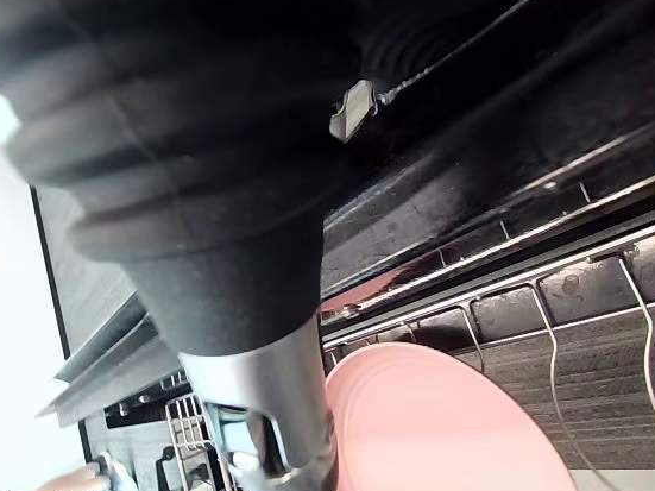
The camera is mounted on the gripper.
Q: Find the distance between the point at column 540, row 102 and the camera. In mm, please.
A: 79 millimetres
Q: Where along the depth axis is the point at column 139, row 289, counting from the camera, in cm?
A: 6.6 centimetres
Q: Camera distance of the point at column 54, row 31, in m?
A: 0.040 metres
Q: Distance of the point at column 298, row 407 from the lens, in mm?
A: 76 millimetres
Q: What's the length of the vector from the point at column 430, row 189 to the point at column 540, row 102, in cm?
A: 2.8 centimetres
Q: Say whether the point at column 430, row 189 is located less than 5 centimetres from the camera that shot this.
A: no
